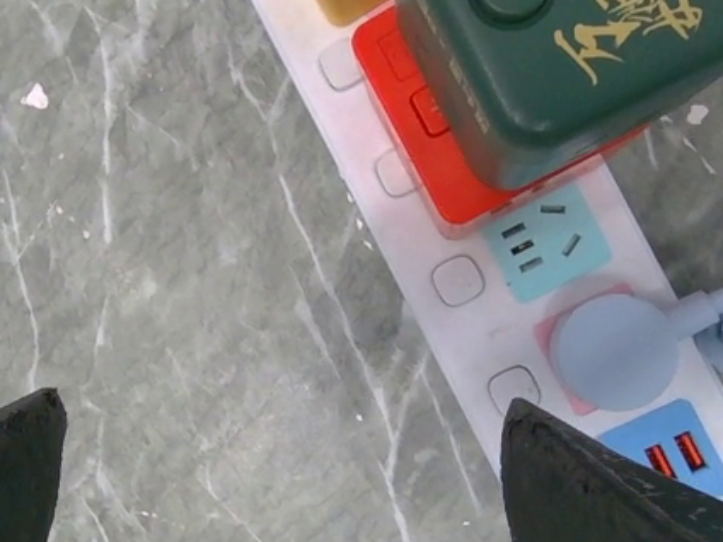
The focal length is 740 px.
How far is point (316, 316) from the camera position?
29.0cm

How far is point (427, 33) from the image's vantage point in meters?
0.153

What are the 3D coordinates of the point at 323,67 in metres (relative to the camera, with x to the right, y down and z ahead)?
(-0.014, -0.070, 0.259)

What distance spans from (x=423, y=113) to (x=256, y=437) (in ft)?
0.521

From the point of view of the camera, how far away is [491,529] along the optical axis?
28.0 centimetres

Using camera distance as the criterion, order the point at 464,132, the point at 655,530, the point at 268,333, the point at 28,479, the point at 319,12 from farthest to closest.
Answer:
the point at 268,333, the point at 319,12, the point at 464,132, the point at 28,479, the point at 655,530

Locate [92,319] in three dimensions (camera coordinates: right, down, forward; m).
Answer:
(-0.114, 0.021, 0.304)

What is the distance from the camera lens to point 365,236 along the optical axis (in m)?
0.288

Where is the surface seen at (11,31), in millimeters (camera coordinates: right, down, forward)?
(-149, -102, 310)

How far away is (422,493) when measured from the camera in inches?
11.18

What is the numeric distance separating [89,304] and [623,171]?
21.7cm

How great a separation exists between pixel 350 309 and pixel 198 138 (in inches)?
3.64

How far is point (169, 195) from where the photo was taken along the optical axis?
0.982ft

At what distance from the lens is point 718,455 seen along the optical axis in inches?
9.44

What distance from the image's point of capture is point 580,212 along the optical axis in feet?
0.811

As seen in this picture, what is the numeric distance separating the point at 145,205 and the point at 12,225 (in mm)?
62

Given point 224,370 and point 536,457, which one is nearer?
point 536,457

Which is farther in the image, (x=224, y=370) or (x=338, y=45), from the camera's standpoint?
(x=224, y=370)

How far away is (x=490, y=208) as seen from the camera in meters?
0.194

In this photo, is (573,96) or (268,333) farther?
(268,333)

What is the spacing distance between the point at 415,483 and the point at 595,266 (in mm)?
108

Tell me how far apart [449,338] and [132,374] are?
136mm

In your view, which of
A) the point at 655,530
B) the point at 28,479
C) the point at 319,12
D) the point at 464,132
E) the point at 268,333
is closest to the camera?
the point at 655,530
